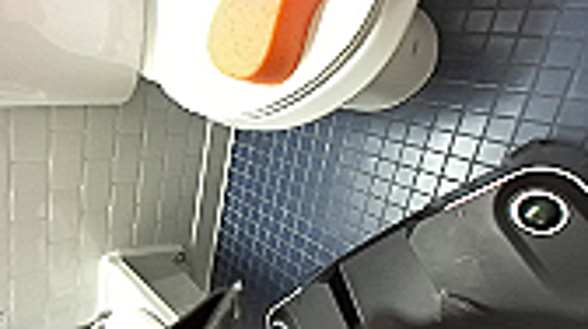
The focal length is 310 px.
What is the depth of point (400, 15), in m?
0.359
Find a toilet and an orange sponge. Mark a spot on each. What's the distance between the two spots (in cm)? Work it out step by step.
Toilet: pixel (75, 61), depth: about 61.6 cm
Orange sponge: pixel (260, 26), depth: about 34.5 cm
Gap across the image: about 40.3 cm
Depth gap = 61.6 - 34.5 = 27.1 cm
Distance = sqrt(gap across the image^2 + depth gap^2) = sqrt(40.3^2 + 27.1^2) = 48.6 cm
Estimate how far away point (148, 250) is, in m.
1.030
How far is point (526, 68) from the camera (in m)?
0.584
